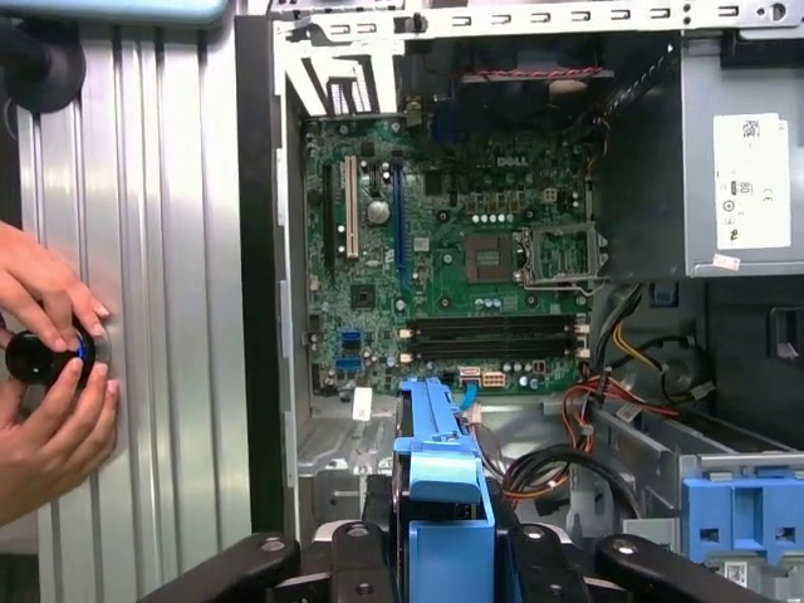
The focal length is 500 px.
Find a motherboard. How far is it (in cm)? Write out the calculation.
Pixel: (454, 251)
Endpoints: (308, 256), (598, 256)
Apparent size = 598 - 308 = 290 px
Actual size ≈ 24.7 cm
Depth = focal length × actual size / apparent size = 500 × 24.7 / 290 = 42.6 cm
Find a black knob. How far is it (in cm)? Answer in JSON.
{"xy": [32, 363], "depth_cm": 41.4}
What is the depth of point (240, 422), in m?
0.461
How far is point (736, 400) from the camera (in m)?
0.402
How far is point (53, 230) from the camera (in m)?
0.457
